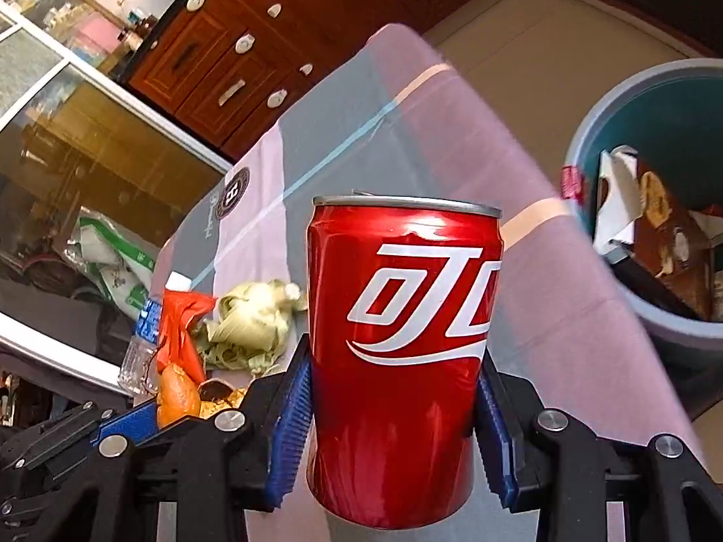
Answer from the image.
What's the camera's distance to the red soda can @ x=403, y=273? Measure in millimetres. 87
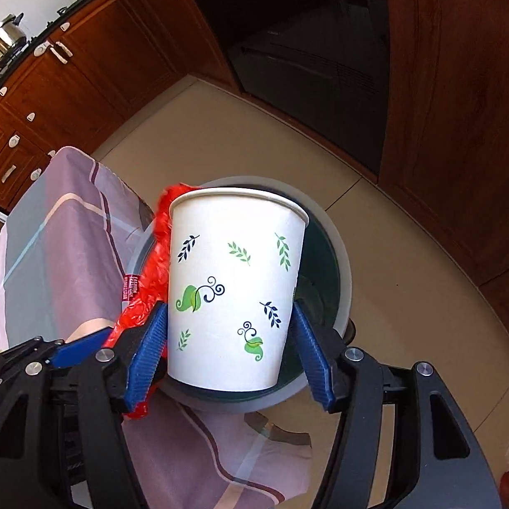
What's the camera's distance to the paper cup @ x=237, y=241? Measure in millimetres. 98
